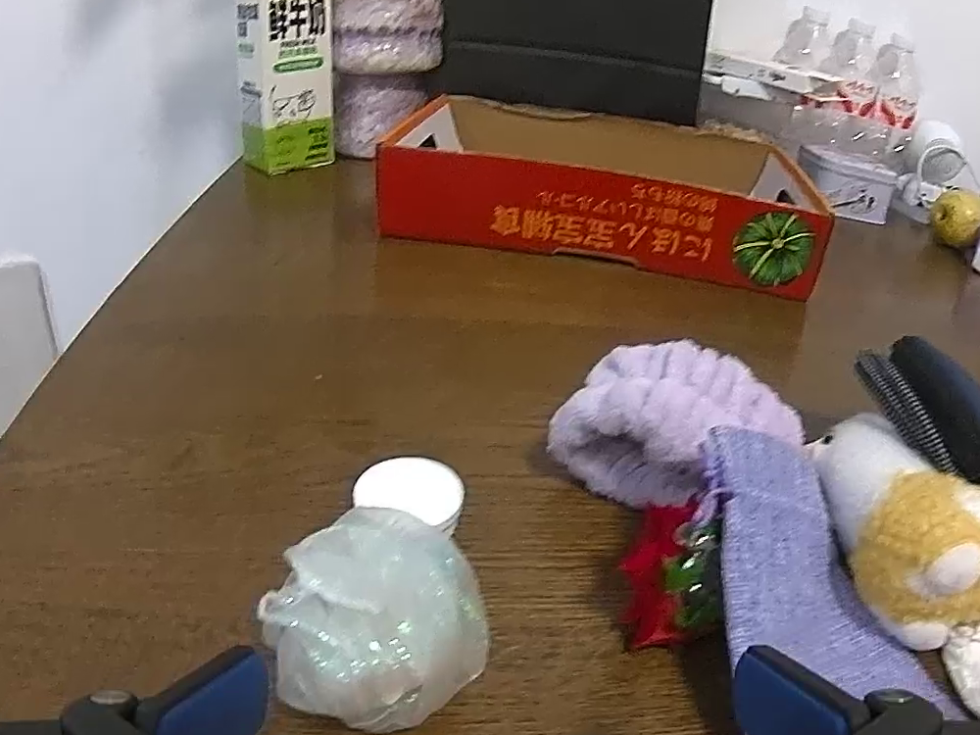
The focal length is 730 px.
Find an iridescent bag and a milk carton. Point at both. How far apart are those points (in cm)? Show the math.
Iridescent bag: at (374, 628), depth ≈ 17.9 cm
Milk carton: at (286, 70), depth ≈ 57.6 cm
Difference in the image plane ≈ 43.9 cm
Depth difference = 57.6 - 17.9 = 39.7 cm
Total distance = √(difference in the image plane² + depth difference²) = √(43.9² + 39.7²) = 59.2 cm
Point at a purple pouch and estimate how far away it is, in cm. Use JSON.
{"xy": [791, 564], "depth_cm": 23.5}
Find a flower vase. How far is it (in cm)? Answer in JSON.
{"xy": [389, 30], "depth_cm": 58.9}
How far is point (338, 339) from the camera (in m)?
0.390
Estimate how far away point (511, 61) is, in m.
0.628
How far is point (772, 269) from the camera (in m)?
0.480
